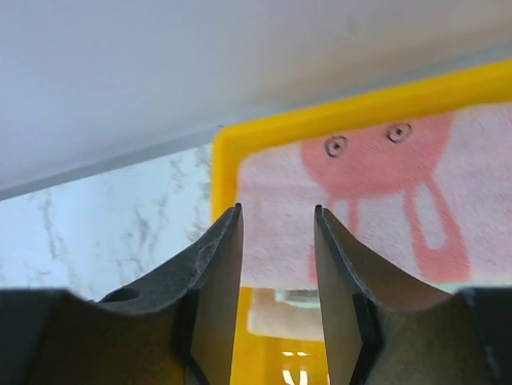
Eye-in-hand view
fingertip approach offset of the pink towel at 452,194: 8.6 cm
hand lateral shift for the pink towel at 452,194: right by 12.4 cm
